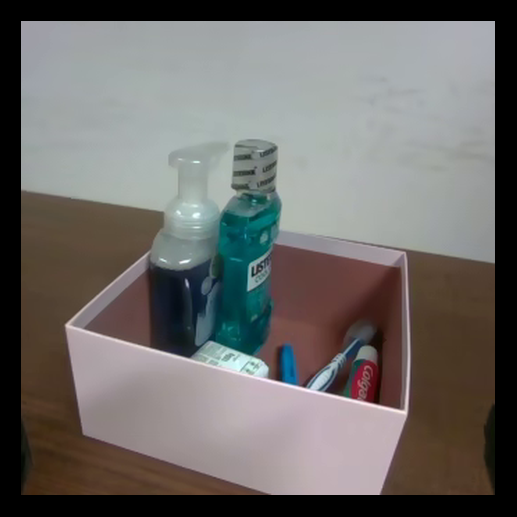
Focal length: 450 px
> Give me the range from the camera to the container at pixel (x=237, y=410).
About 245 millimeters
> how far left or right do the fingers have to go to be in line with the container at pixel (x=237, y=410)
5 millimeters left
